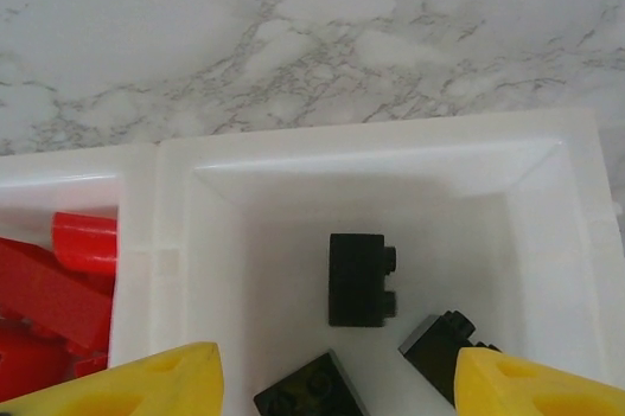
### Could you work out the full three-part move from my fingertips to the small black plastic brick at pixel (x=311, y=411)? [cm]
Move 1.0cm left, 6.7cm down and 4.6cm forward.

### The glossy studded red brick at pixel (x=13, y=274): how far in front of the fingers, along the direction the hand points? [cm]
About 7.3cm.

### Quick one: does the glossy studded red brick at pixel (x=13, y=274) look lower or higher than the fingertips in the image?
The glossy studded red brick at pixel (x=13, y=274) is higher in the image.

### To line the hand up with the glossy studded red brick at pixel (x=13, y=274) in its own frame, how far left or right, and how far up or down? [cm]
It's 12.2cm left and 2.9cm down in the gripper's frame.

